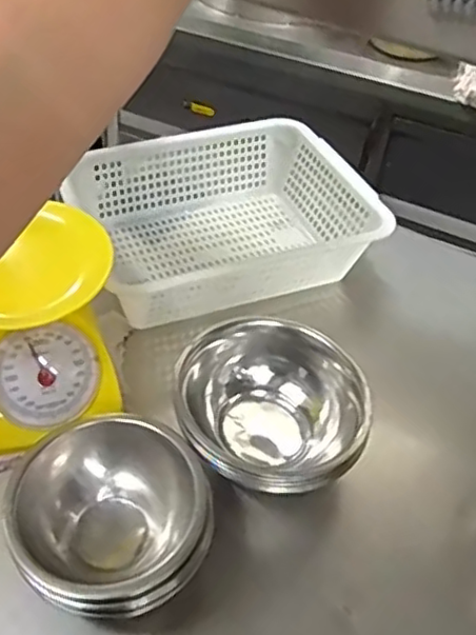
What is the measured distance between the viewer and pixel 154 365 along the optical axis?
76.9 centimetres

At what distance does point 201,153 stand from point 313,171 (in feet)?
0.52

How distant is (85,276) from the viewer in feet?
1.92

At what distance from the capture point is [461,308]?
947 millimetres

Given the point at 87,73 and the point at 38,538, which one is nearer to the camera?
the point at 87,73

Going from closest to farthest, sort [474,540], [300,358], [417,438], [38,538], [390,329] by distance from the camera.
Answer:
[38,538]
[300,358]
[474,540]
[417,438]
[390,329]

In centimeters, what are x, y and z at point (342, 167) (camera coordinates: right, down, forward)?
(13.6, -20.2, 89.6)

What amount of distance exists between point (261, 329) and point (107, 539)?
0.772ft

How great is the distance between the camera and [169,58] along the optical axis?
1.60 meters

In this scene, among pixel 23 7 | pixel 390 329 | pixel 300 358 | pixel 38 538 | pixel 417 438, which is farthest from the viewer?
pixel 390 329

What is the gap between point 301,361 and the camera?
2.078ft

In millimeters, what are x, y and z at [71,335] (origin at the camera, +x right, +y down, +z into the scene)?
(-166, 16, 648)

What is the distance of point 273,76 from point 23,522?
1299mm

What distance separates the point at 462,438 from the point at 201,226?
16.11 inches

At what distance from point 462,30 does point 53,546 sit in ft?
1.60

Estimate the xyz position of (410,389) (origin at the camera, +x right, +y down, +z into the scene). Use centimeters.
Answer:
(19.5, 7.8, 82.8)

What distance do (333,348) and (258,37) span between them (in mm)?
1131

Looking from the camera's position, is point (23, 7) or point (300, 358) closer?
point (23, 7)

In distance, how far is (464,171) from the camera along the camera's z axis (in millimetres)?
1549

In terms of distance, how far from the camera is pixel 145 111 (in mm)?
1679

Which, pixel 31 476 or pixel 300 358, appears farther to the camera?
pixel 300 358

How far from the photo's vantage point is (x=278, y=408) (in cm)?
69.7

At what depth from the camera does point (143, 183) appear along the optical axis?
0.90 metres
